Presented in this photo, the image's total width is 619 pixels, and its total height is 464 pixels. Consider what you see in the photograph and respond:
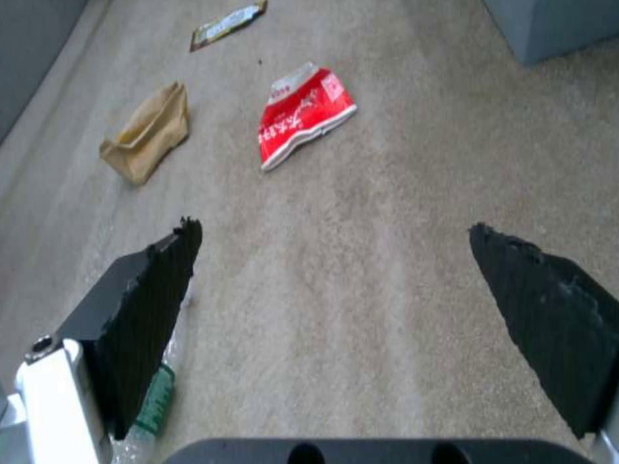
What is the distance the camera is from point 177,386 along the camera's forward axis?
0.402 meters

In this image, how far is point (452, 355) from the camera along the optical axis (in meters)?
0.319

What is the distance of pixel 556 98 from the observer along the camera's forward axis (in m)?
0.409

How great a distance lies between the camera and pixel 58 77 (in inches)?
40.69

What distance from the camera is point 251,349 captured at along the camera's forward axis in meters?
0.392

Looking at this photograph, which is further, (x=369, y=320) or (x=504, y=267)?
(x=369, y=320)

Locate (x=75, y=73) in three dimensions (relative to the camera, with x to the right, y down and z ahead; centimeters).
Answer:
(-73.7, -37.6, 100.1)

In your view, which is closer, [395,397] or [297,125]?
[395,397]

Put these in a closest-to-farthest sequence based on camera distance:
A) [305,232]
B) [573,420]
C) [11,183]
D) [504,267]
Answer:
[573,420] → [504,267] → [305,232] → [11,183]

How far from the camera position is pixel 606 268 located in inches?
12.17

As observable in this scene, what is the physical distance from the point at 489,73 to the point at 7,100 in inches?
49.95

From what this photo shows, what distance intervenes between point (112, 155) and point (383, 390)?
559mm

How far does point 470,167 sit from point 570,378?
14.34 inches

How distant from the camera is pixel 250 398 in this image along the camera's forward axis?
14.39 inches

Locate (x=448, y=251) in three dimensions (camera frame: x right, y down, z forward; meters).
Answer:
(0.160, 0.017, 0.367)

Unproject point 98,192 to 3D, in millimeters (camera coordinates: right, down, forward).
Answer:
(-436, -62, 658)

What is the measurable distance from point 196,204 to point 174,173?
0.321ft

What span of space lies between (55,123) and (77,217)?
393 mm

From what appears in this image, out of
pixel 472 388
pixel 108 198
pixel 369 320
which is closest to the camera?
pixel 472 388

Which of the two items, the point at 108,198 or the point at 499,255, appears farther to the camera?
the point at 108,198

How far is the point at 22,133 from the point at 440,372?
117.9cm

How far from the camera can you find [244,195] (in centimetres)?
51.6

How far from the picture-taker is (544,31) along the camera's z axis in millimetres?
409
